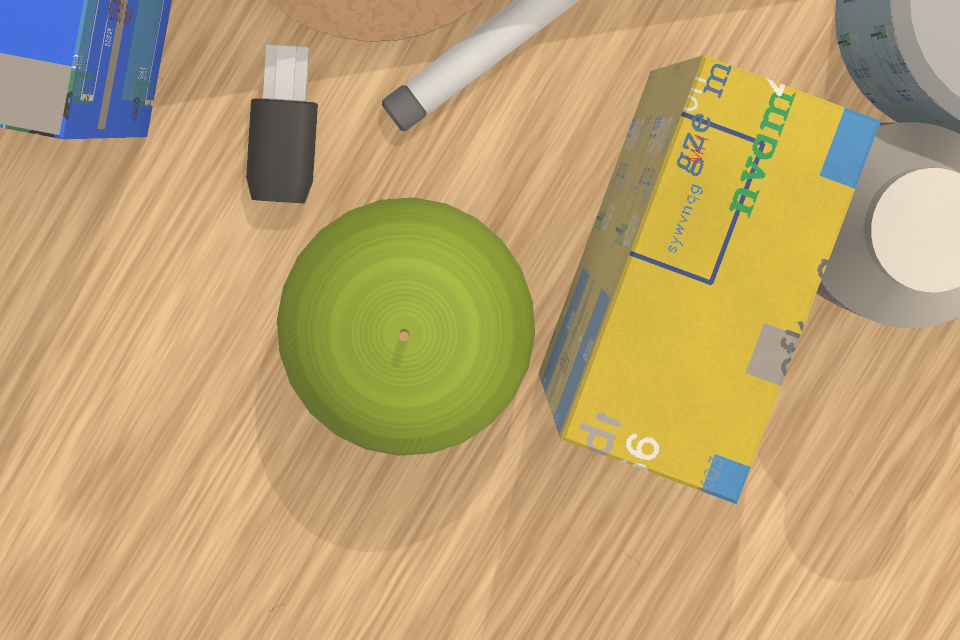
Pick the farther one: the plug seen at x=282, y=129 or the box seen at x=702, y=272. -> plug
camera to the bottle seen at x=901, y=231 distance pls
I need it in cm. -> 76.5
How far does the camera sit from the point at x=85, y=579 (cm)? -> 89.0
